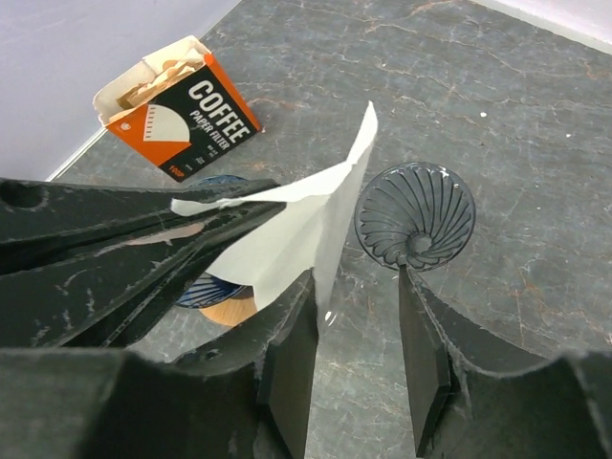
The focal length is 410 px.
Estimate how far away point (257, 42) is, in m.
0.635
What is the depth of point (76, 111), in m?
0.667
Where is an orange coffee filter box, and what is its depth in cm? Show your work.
Position in the image: (172, 107)
Opposite edges: (127, 144), (226, 77)
Size in the image = sqrt((226 - 127)^2 + (144 - 77)^2) = 120 px
Physical size: about 13.8 cm
Distance = focal length * physical size / size in the image = 410 * 13.8 / 120 = 47.1 cm
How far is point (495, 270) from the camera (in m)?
0.423
